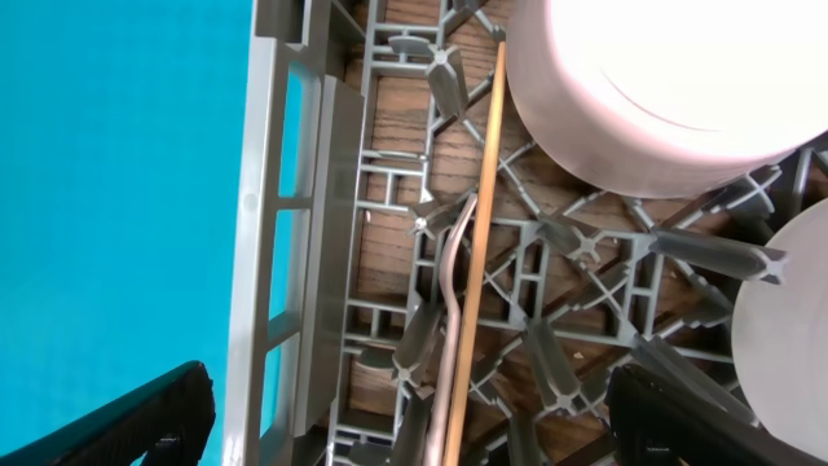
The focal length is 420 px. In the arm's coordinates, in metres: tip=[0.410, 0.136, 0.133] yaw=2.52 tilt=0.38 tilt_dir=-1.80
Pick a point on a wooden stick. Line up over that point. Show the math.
Wooden stick: pixel (498, 88)
Spot straight below the gripper: (443, 290)
Gap right in the picture ≈ 0.023 m
Gap up in the picture ≈ 0.089 m
Picture right, in the arm's axes = (cos(yaw), sin(yaw)) = (cos(2.52), sin(2.52)) = (-0.813, 0.582)
Picture up, in the arm's axes = (-sin(yaw), cos(yaw)) = (-0.582, -0.813)
Move = gap right × picture right + gap up × picture up = 0.023 × (-0.813, 0.582) + 0.089 × (-0.582, -0.813) = (-0.070, -0.059) m
New position = tip + move = (0.410, 0.136) + (-0.070, -0.059) = (0.340, 0.077) m
Distance to move = √((-0.070)² + (-0.059)²) = 0.092 m
Lined up before the move (within 0.02 m)? 0.092 ≥ 0.02, so no
